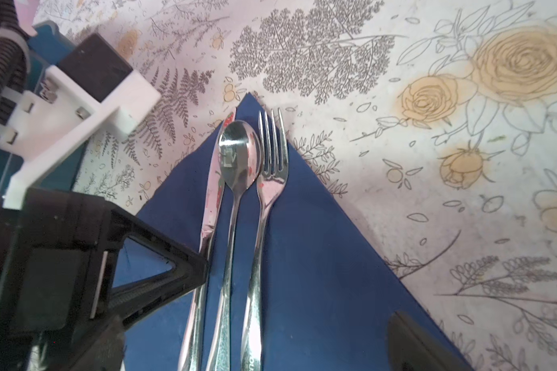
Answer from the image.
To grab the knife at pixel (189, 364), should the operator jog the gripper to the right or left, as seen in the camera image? left
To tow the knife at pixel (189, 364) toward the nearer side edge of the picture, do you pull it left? yes
